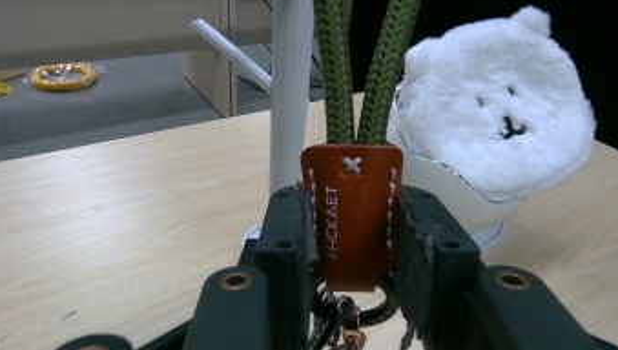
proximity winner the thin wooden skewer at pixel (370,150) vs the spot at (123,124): not found
the white peg stand at pixel (292,72) range from camera: 0.201 metres
